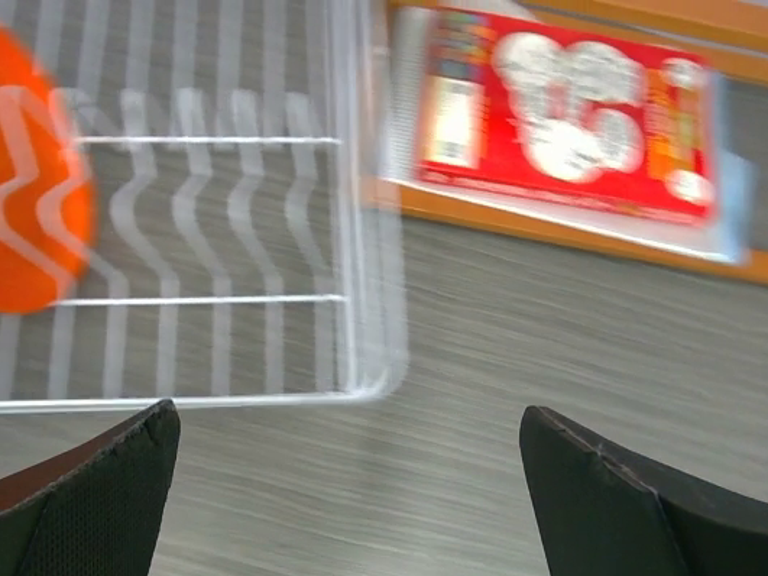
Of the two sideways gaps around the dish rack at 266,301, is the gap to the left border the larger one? No.
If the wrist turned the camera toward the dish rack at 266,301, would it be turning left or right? Left.
